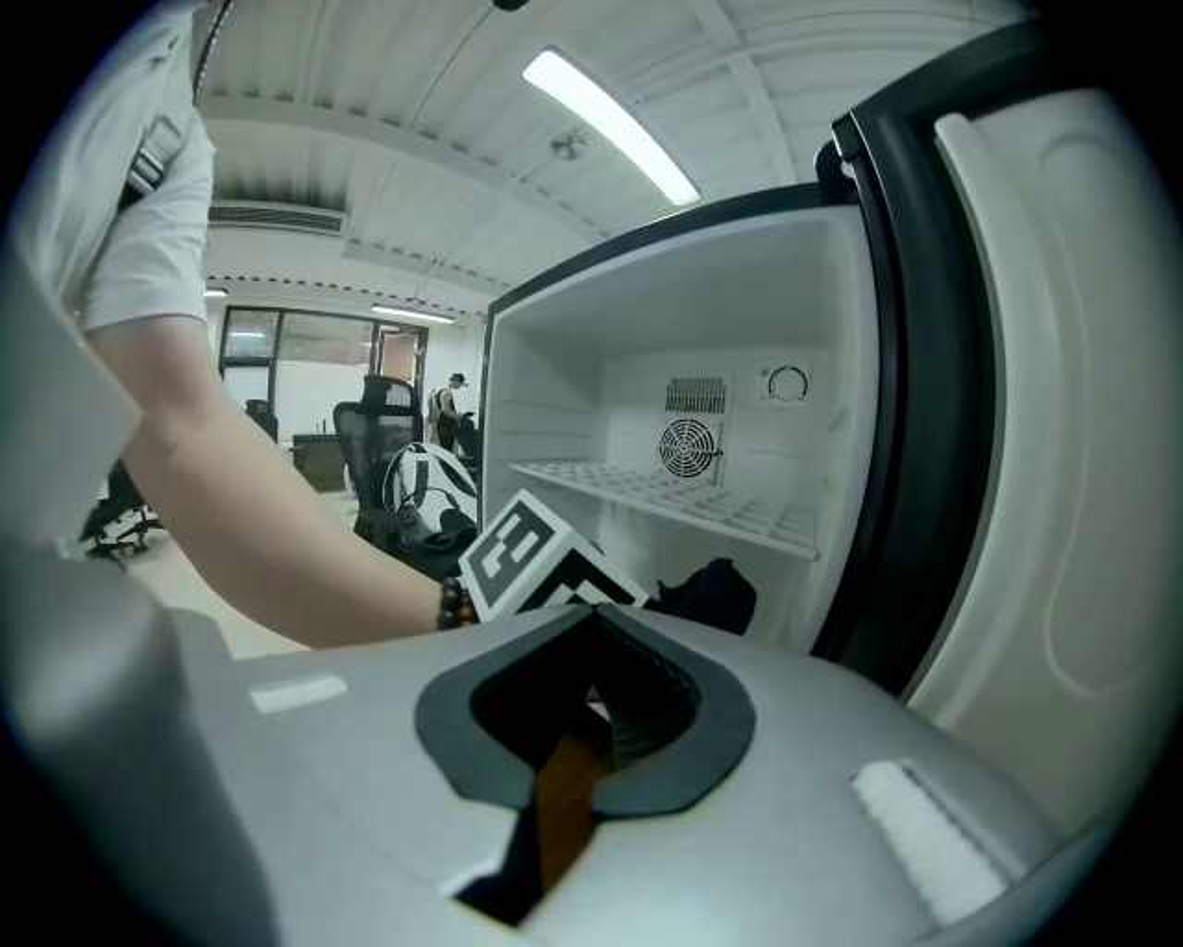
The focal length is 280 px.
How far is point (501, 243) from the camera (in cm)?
242.4
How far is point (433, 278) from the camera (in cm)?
278.5
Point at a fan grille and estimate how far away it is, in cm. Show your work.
Location: (688, 448)
Edge pixels: (666, 468), (706, 428)
Span in the image = √((706 − 666)² + (468 − 428)²) = 57 px
Real span ≈ 8.0 cm
Distance = focal length × real span ÷ span in the image = 280 × 8.0 ÷ 57 = 39.3 cm
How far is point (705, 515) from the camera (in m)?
0.214
